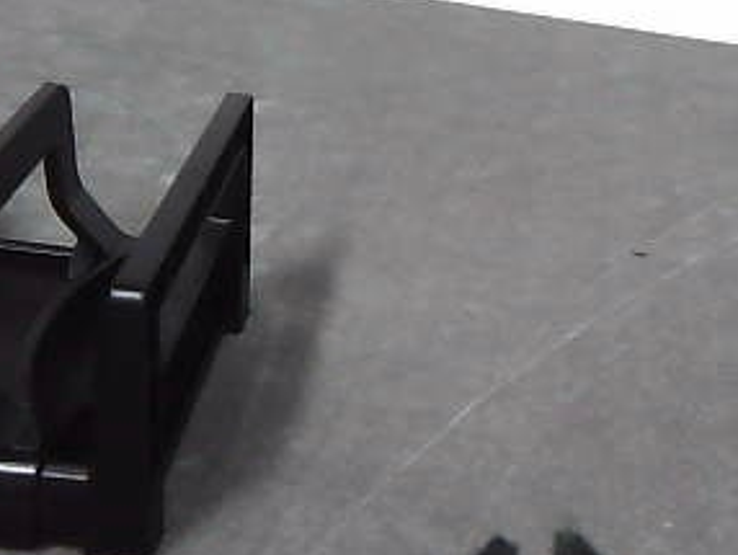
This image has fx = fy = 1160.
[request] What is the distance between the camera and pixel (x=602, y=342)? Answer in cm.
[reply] About 40.2cm
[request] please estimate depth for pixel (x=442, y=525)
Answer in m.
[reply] About 0.317m
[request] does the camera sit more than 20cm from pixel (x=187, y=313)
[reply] Yes
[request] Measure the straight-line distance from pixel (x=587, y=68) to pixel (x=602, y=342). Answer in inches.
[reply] About 11.2in
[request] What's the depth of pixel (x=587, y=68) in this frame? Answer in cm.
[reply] About 64.7cm
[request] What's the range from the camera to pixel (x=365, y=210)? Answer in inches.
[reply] About 18.6in
